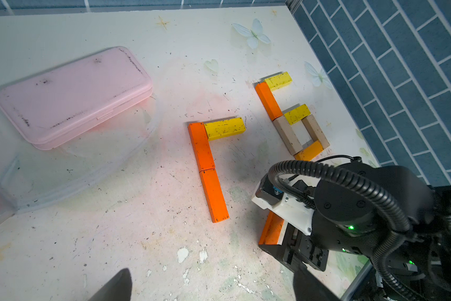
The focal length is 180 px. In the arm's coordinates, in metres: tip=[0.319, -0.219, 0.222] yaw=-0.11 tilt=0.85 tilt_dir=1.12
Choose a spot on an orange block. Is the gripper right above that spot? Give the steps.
Orange block: pixel (210, 179)
Where the gripper would land: (165, 245)
Error right in the picture: about 0.069 m
Error up in the picture: about 0.101 m
Picture right, in the arm's axes = (cos(yaw), sin(yaw)) = (cos(-0.11), sin(-0.11)) = (0.994, -0.110)
Picture up, in the arm's axes = (-sin(yaw), cos(yaw)) = (0.110, 0.994)
Move = error right * picture right + error up * picture up = 0.069 * (0.994, -0.110) + 0.101 * (0.110, 0.994) = (0.080, 0.093) m
New position = tip + move = (0.319, -0.219) + (0.080, 0.093) = (0.399, -0.126) m
Length of the move = sqrt(0.080^2 + 0.093^2) = 0.123 m
Lined up (within 0.02 m)? 0.123 >= 0.02, so no
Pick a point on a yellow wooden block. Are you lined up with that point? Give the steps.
Yellow wooden block: pixel (294, 116)
Where the gripper would land: (165, 245)
Error right in the picture: about 0.292 m
Error up in the picture: about 0.274 m
Picture right, in the arm's axes = (cos(yaw), sin(yaw)) = (cos(-0.11), sin(-0.11)) = (0.994, -0.110)
Picture up, in the arm's axes = (-sin(yaw), cos(yaw)) = (0.110, 0.994)
Move = error right * picture right + error up * picture up = 0.292 * (0.994, -0.110) + 0.274 * (0.110, 0.994) = (0.320, 0.240) m
New position = tip + move = (0.319, -0.219) + (0.320, 0.240) = (0.639, 0.021) m
Length of the move = sqrt(0.320^2 + 0.240^2) = 0.400 m
Lined up (within 0.02 m)? 0.400 >= 0.02, so no
